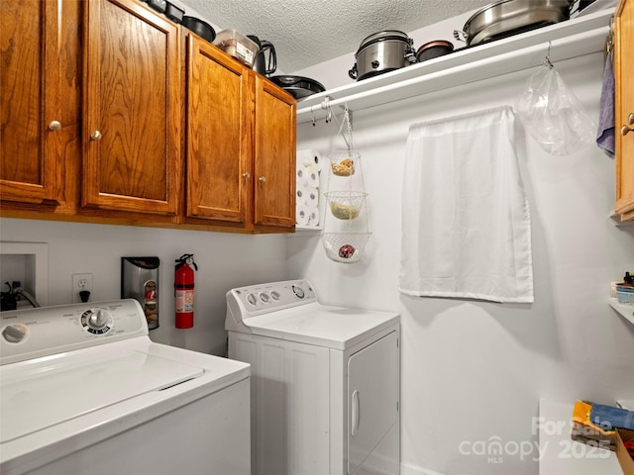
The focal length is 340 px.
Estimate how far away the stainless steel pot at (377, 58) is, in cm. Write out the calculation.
Endpoints: (348, 72), (415, 52)
Physical size ≈ 39.7 cm
Size in pixels = √((415 − 348)² + (72 − 52)²) = 70 px
Distance from the camera = focal length × physical size ÷ size in pixels = 340 × 39.7 ÷ 70 = 192.8 cm
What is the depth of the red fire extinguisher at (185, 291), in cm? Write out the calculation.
Endpoints: (186, 253), (182, 329)
Physical size ≈ 39.0 cm
Size in pixels = √((186 − 182)² + (329 − 253)²) = 76 px
Distance from the camera = focal length × physical size ÷ size in pixels = 340 × 39.0 ÷ 76 = 174.5 cm
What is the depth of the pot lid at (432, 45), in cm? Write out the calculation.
Endpoints: (416, 50), (453, 46)
Physical size ≈ 19.5 cm
Size in pixels = √((453 − 416)² + (50 − 46)²) = 37 px
Distance from the camera = focal length × physical size ÷ size in pixels = 340 × 19.5 ÷ 37 = 179.2 cm
